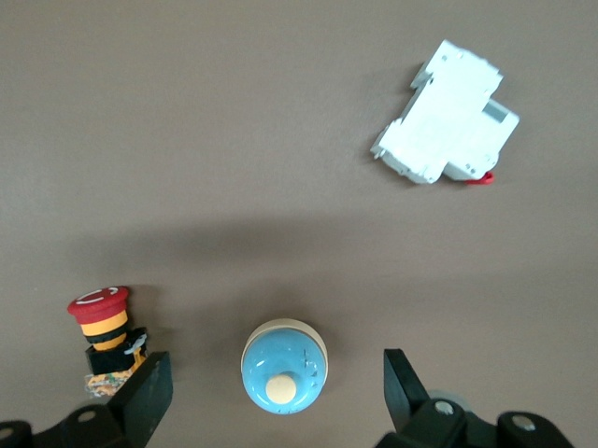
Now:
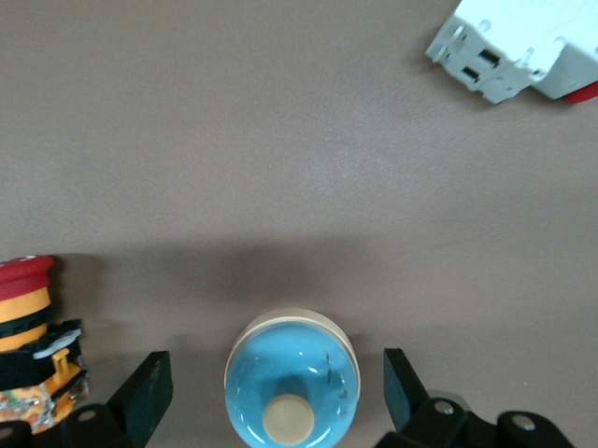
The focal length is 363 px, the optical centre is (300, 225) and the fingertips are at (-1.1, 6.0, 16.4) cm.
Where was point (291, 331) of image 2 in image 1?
[282, 335]
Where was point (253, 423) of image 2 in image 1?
[260, 391]
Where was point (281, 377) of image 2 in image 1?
[276, 364]
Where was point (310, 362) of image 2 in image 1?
[294, 354]
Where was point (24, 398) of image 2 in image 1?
[119, 377]
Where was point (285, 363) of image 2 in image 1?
[279, 355]
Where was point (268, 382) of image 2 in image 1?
[269, 366]
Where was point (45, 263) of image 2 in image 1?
[124, 294]
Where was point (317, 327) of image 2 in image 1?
[299, 332]
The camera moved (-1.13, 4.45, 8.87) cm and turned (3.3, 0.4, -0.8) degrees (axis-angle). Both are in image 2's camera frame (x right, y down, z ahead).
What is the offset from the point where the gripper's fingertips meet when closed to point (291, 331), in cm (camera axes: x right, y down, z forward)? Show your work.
Match in image 1: (282, 335)
Lens distortion: small
With the camera's turn undone = (282, 335) rotated by (-3.3, -0.4, 0.8) degrees = (277, 358)
Disparity in y = 358 − 331 = 27 px
Pixels from centre = 358 − 225 = 133 px
Depth = (focal length × move down − pixels from centre × move ahead) / disparity = (363 × 4.45 − 133 × 8.87) / 27 = (1615.35 − 1179.71) / 27 = 435.64 / 27 = 16.1 cm
Right of the camera = (x − centre x) × depth / focal length = (291 − 300) × 16.1 / 363 = -0.4 cm
Down from the camera = (y − centre y) × depth / focal length = (331 − 225) × 16.1 / 363 = 4.7 cm
From the fingertips = (right, down, depth) − fingertips = (-0.4, 4.7, 16.1) − (-1.1, 6.0, 16.4) = (0.7, -1.3, -0.3) cm
Between the fingers? maybe
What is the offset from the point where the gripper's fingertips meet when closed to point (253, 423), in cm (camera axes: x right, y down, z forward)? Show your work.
Match in image 1: (260, 391)
Lens distortion: small
With the camera's turn undone = (260, 391) rotated by (-3.3, -0.4, 0.8) degrees = (254, 417)
Disparity in y = 417 − 423 = -6 px, too small to triangulate
Depth by eye ≈ 14.7 cm
Right of the camera = (x − centre x) × depth / focal length = (253 − 300) × 14.7 / 363 = -1.9 cm
Down from the camera = (y − centre y) × depth / focal length = (423 − 225) × 14.7 / 363 = 8.0 cm
From the fingertips = (right, down, depth) − fingertips = (-1.9, 8.0, 14.7) − (-1.1, 6.0, 16.4) = (-0.8, 2.0, -1.7) cm
Between the fingers? no
